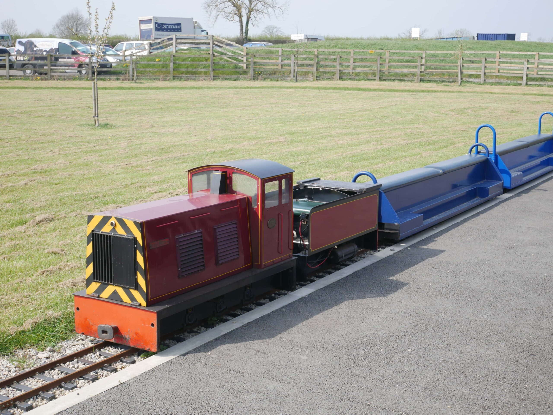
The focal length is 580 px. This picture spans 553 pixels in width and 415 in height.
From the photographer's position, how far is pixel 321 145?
18.7 metres

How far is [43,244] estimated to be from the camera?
30.4 feet

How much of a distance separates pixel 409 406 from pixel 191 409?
1846mm

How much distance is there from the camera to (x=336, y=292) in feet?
25.0

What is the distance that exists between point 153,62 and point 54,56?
655cm

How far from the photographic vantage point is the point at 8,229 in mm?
10039

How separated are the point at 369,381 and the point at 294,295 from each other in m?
2.30

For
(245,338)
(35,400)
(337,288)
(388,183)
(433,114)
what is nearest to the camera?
(35,400)

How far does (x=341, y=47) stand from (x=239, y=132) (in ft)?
124

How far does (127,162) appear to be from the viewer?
1593 cm

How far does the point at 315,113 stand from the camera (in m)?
25.9

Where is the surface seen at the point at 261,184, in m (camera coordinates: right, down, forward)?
(-0.18, -0.27, 6.85)

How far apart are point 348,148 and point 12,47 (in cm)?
4133

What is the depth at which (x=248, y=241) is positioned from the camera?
7.07 m

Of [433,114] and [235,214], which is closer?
[235,214]

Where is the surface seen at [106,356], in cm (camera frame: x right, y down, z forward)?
(-172, 151, 589)

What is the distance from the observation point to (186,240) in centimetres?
629

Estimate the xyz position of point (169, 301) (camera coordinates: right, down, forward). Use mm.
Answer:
(-1103, 975, 6043)

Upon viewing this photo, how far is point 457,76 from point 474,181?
29184mm

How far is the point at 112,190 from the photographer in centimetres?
1280

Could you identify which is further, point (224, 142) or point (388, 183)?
point (224, 142)

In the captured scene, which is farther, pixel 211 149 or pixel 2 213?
pixel 211 149

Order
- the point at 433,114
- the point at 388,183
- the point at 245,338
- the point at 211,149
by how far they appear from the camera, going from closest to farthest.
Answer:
1. the point at 245,338
2. the point at 388,183
3. the point at 211,149
4. the point at 433,114
